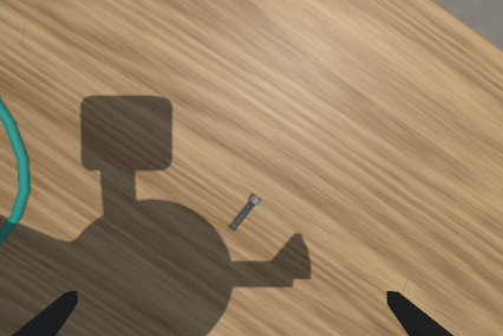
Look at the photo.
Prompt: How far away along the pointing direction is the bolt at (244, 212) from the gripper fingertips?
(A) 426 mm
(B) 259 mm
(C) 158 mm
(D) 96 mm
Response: D

